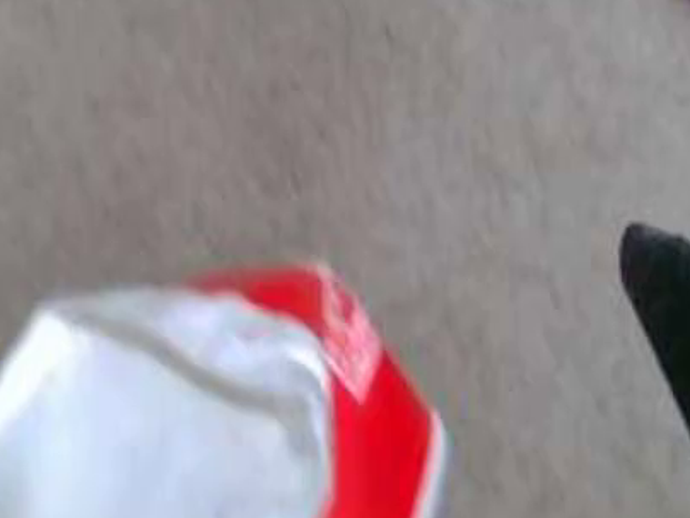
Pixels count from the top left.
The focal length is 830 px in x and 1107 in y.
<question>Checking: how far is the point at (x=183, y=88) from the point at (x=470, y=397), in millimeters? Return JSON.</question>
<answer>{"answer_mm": 99}</answer>
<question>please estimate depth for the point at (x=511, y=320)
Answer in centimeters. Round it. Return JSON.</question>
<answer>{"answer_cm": 25}</answer>
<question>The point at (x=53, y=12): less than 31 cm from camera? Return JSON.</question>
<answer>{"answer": true}</answer>
